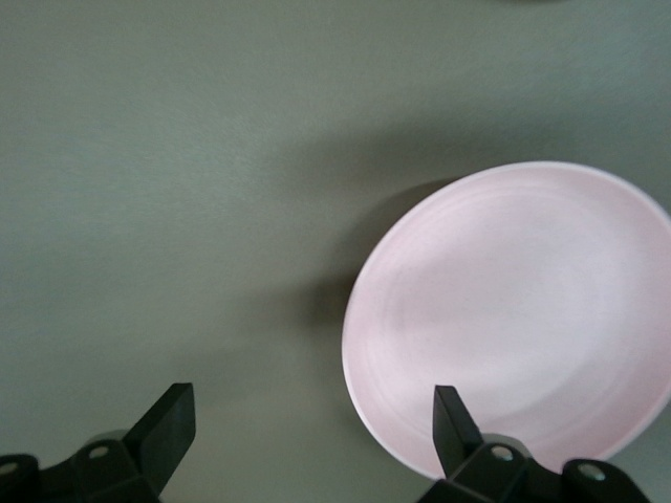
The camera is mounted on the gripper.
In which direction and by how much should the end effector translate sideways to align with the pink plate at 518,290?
12.0 centimeters right.
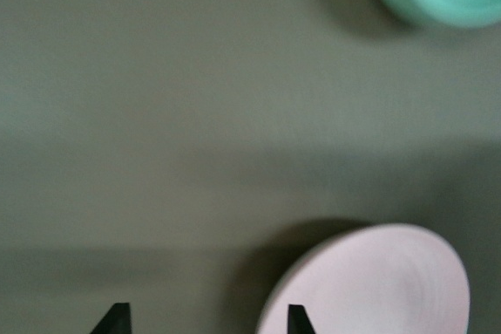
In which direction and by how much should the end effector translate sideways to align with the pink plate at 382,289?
13.5 centimeters right.
